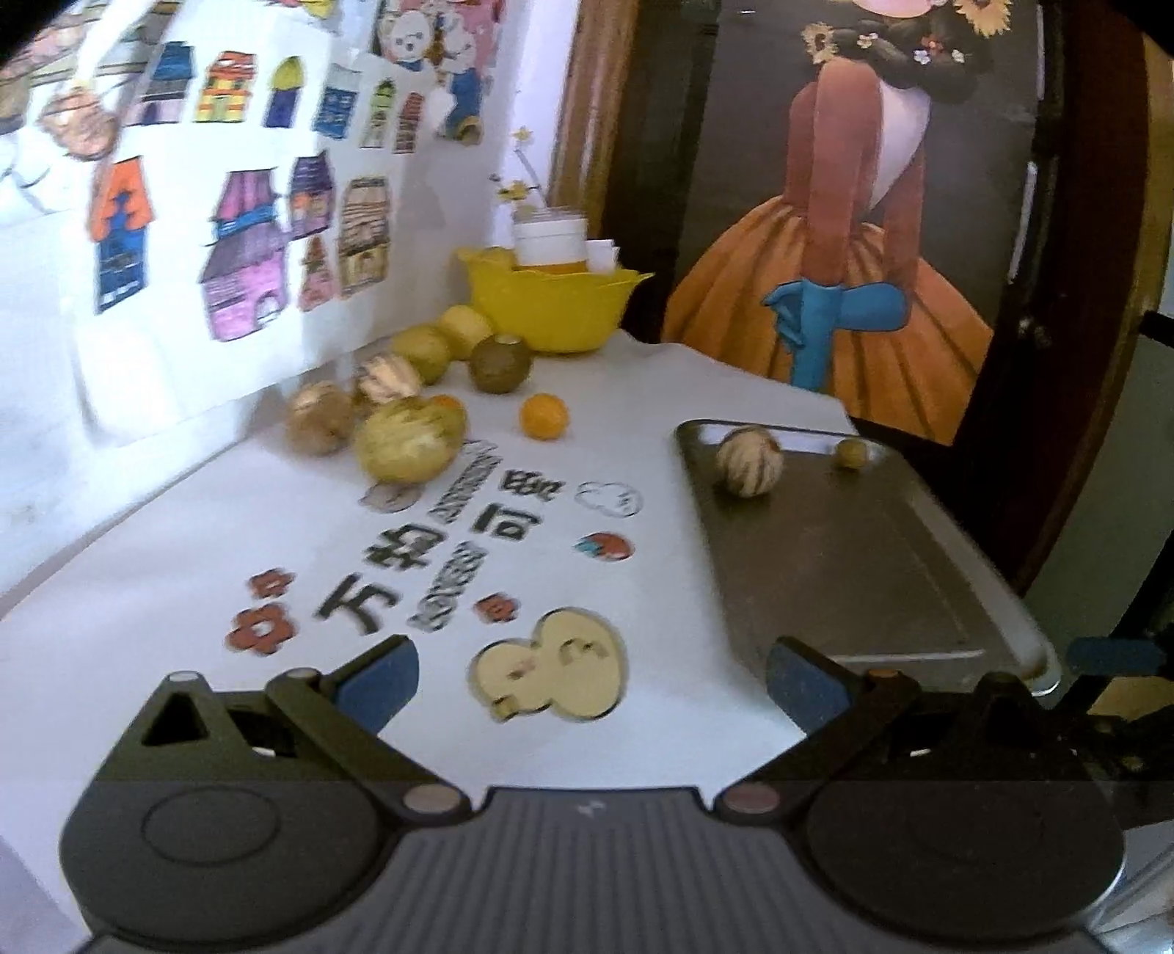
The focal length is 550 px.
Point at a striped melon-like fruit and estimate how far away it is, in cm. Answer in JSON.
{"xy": [748, 455], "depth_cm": 35.3}
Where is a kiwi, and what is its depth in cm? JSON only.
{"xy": [499, 362], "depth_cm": 44.6}
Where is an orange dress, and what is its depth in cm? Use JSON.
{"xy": [910, 379], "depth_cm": 84.1}
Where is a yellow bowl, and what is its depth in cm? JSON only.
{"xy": [556, 312], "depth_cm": 53.2}
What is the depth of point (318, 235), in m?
0.330
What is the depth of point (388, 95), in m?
0.333
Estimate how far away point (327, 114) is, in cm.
27.9
